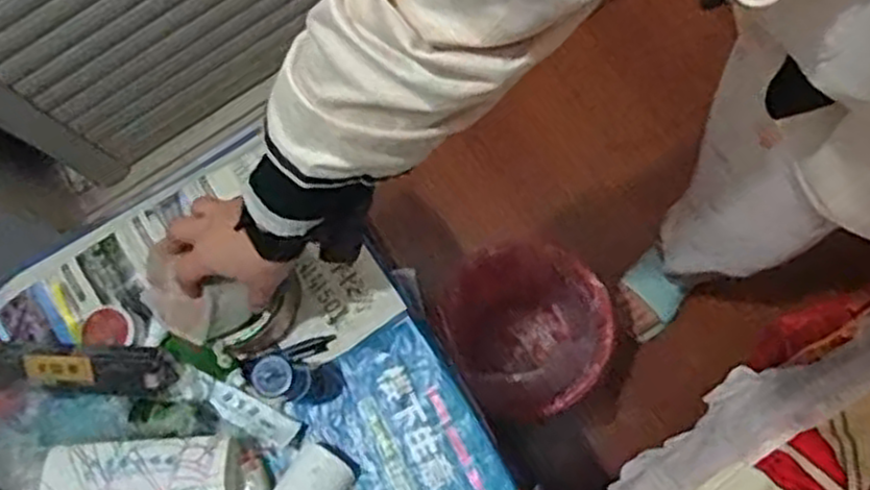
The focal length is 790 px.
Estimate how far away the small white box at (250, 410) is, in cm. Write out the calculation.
Opposite edges: (209, 392), (296, 439)
Physical size ≈ 8.9 cm
Apparent size = √((296 − 209)² + (439 − 392)²) = 99 px
Depth = focal length × physical size ÷ apparent size = 790 × 8.9 ÷ 99 = 71.0 cm
